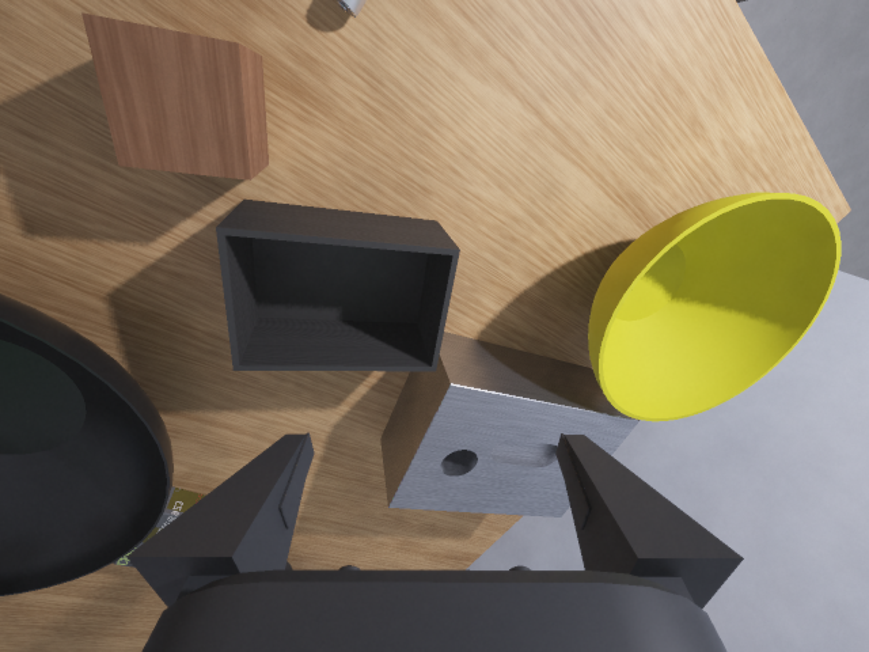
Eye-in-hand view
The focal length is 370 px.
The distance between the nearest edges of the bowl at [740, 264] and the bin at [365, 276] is 95 millimeters.
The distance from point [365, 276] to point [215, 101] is 123 millimeters.
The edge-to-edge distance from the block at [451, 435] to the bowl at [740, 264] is 6 millimeters.
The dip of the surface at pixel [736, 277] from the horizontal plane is 50 deg.
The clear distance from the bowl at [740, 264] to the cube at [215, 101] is 201 millimeters.
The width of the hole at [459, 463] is 28 millimeters.
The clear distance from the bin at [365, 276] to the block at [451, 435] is 8 millimeters.
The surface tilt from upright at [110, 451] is 63 deg.
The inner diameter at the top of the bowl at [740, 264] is 160 millimeters.
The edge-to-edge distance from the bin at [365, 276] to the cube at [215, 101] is 20 millimeters.
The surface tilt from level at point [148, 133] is 0 deg.
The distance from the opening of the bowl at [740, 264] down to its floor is 69 millimeters.
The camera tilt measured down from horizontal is 57 deg.
